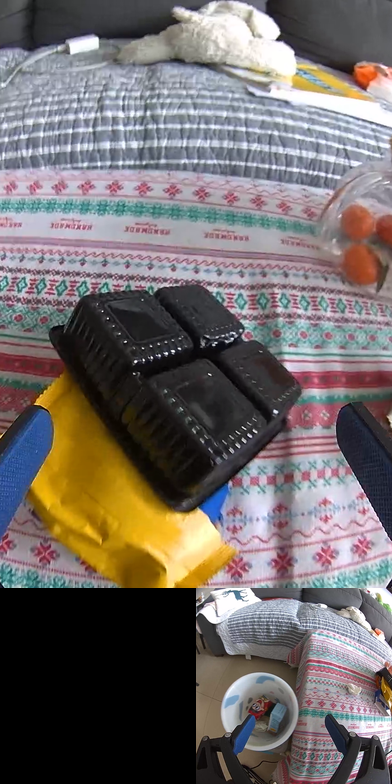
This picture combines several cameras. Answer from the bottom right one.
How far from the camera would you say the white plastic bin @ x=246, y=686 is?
23 cm

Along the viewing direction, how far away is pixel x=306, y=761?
13 cm

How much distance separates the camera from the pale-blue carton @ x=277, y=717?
24 cm

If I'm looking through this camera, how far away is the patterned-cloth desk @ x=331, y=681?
22 cm

